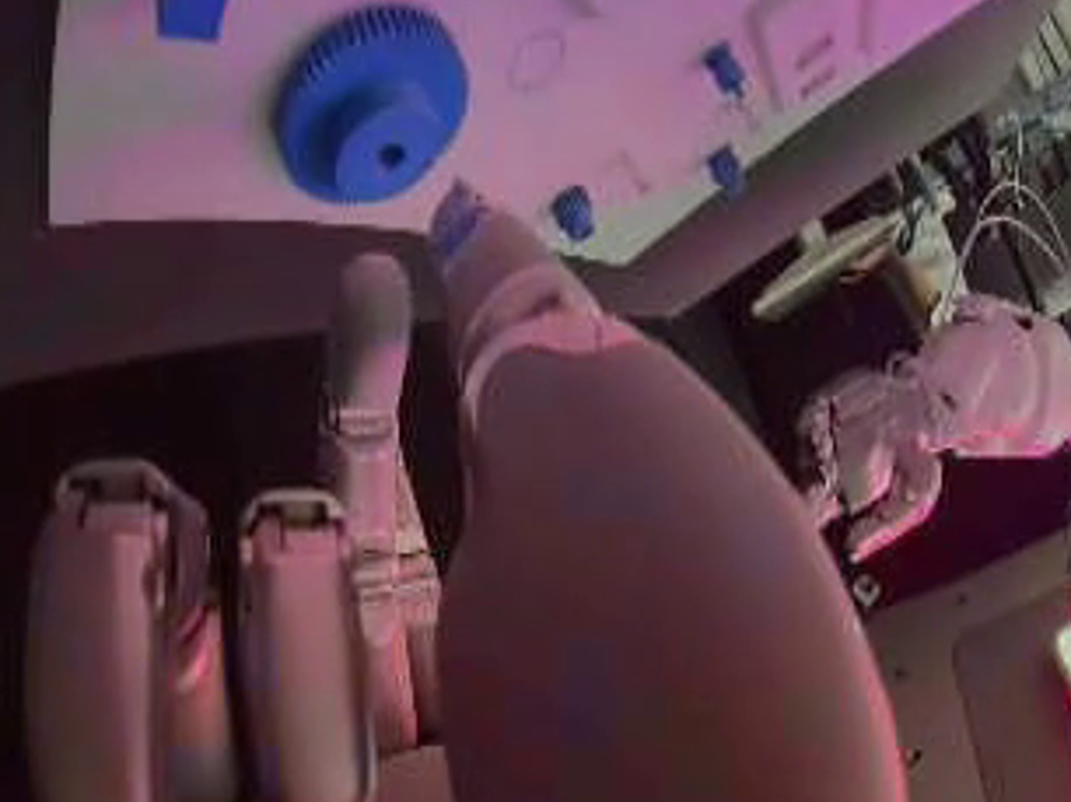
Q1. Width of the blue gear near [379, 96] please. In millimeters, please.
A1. 56

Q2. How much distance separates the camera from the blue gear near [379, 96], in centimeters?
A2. 11.1

